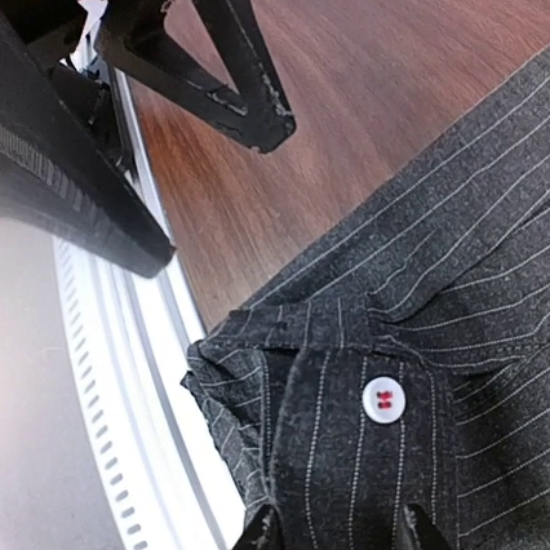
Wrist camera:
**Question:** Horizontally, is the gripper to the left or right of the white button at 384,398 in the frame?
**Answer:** left

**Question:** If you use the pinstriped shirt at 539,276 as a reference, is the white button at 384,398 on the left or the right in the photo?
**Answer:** left

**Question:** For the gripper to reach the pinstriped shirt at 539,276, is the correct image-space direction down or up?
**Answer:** up

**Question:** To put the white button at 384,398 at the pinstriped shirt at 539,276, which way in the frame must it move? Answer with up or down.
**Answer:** up

